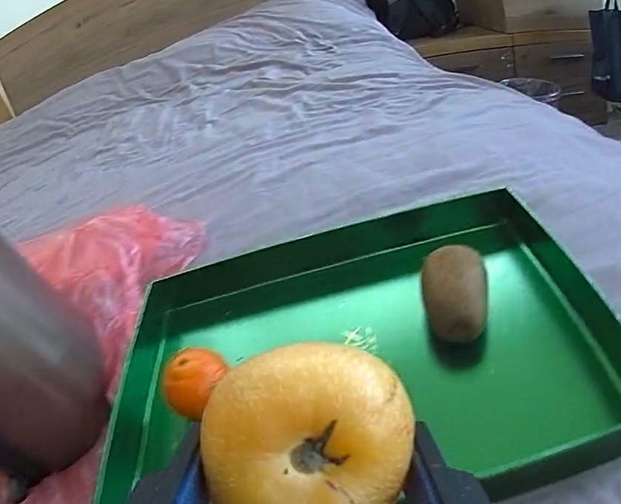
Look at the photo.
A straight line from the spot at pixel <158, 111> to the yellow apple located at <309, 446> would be 104.5 centimetres long.
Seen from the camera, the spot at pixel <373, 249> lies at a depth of 35.1 centimetres.
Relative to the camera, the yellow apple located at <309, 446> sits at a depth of 8.6 centimetres.
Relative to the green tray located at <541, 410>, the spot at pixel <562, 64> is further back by 122.3 centimetres.
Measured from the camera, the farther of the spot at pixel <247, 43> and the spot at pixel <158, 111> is the spot at pixel <247, 43>.
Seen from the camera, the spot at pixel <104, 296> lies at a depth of 35.5 centimetres.
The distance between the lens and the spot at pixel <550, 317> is 25.6 centimetres.
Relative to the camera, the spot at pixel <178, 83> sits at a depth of 119.1 centimetres.
